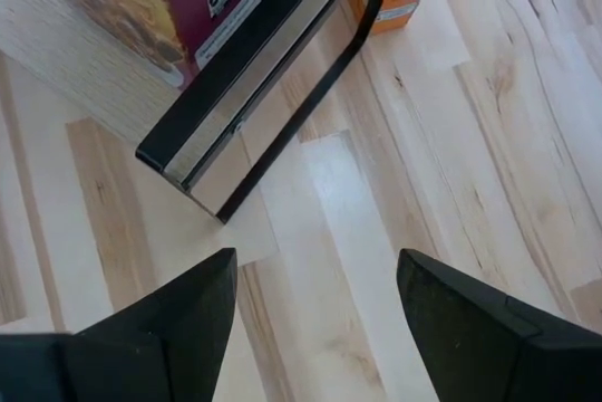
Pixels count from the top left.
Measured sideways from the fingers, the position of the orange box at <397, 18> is 3.3 in to the right.
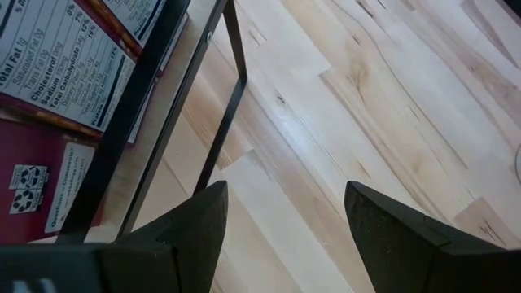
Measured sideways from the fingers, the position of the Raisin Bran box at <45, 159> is 3.7 in to the left.
